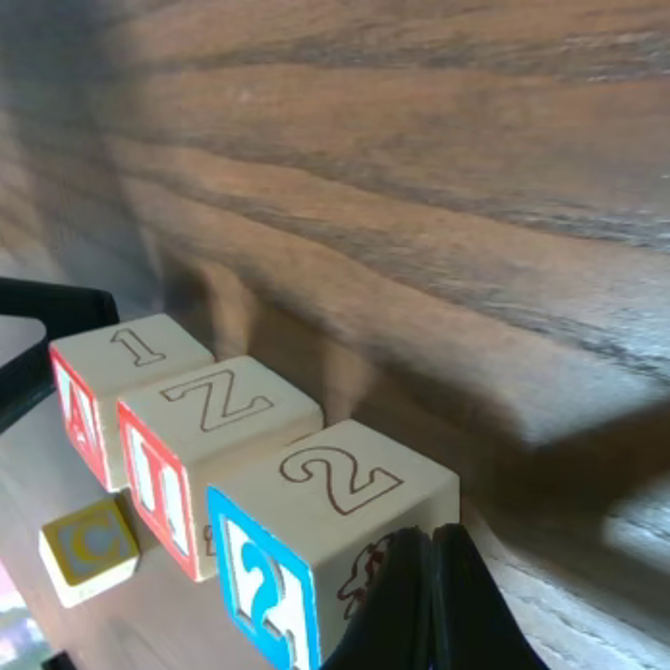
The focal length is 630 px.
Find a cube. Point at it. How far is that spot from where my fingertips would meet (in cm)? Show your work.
Where the fingertips would meet: pixel (421, 574), depth ≈ 9.5 cm
Cube: pixel (309, 508), depth ≈ 9.4 cm
Ahead = object depth - fingertip depth = 9.4 - 9.5 = -0.1 cm
Right of the fingertips ≈ -1.7 cm
Down from the fingertips ≈ -1.0 cm
Straight-line distance = √(ahead² + right² + down²) = √((-0.1)² + (-1.7)² + (-1.0)²) = 2.0 cm
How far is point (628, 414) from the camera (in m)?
0.076
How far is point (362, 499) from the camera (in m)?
0.096
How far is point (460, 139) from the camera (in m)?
0.083
